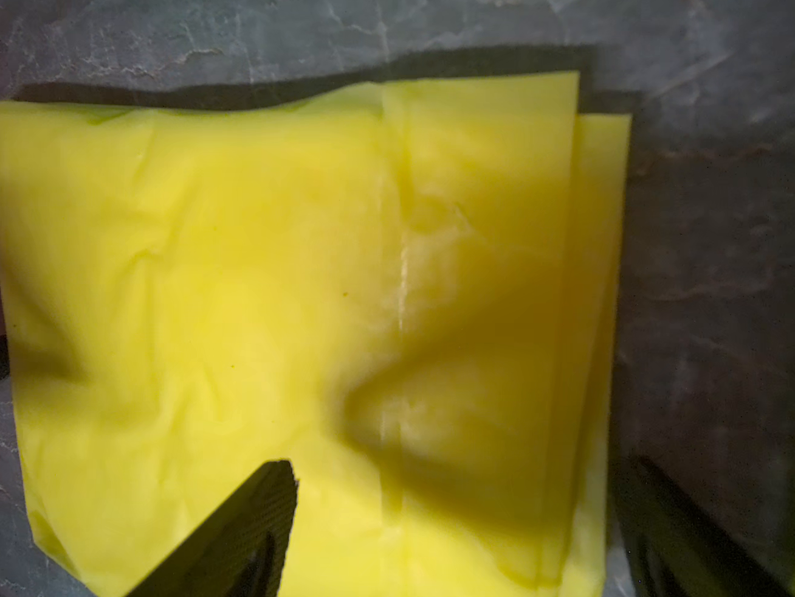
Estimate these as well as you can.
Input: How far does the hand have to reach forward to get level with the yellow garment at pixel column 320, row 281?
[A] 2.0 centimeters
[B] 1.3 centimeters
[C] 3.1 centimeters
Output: C
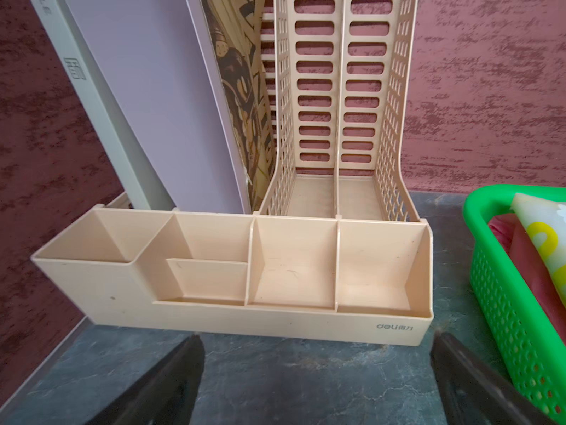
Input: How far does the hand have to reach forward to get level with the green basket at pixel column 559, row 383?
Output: 1.1 centimeters
